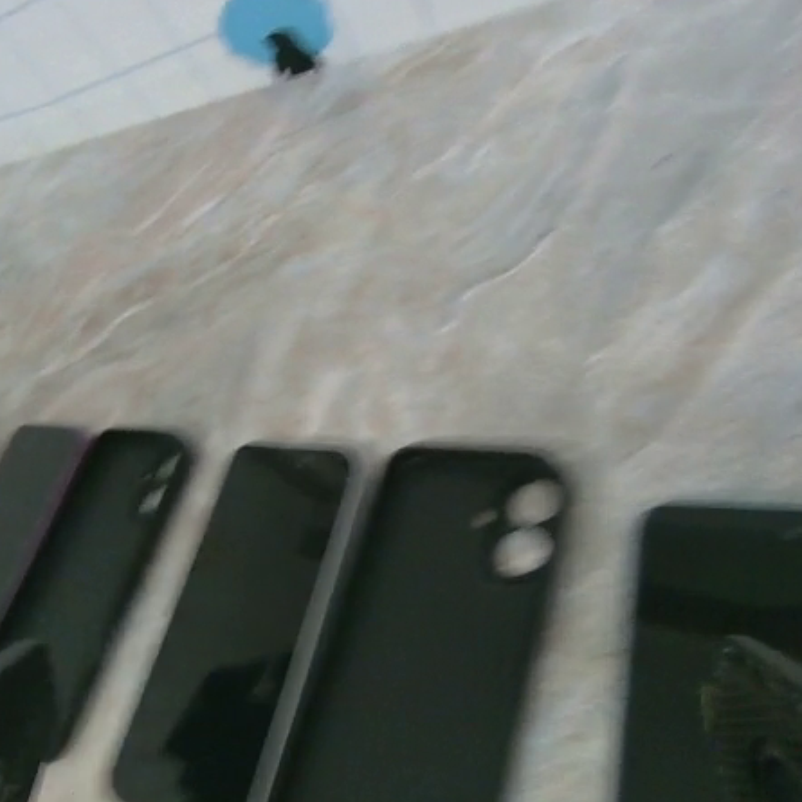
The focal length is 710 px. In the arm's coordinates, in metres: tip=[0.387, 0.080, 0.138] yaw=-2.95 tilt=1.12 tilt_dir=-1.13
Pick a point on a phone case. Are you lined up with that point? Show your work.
Phone case: at (395, 761)
Where the gripper would land if it went straight down: (600, 793)
Gap right in the image ≈ -0.058 m
Gap up in the image ≈ 0.011 m
Image right, in the arm's axes = (cos(yaw), sin(yaw)) = (cos(-2.95), sin(-2.95)) = (-0.982, -0.190)
Image up, in the arm's axes = (-sin(yaw), cos(yaw)) = (0.190, -0.982)
Move = gap right × image right + gap up × image up = -0.058 × (-0.982, -0.190) + 0.011 × (0.190, -0.982) = (0.059, 0.000) m
Target = tip + move = (0.387, 0.080) + (0.059, 0.000) = (0.446, 0.080) m
Length of the move = √(0.059² + 0.000²) = 0.059 m
Lined up (within 0.02 m)? 0.059 ≥ 0.02, so no
